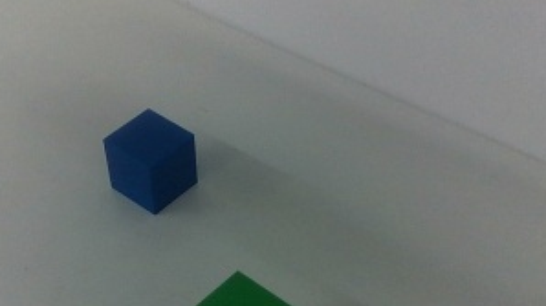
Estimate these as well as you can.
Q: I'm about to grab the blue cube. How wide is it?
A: 7.6 centimetres
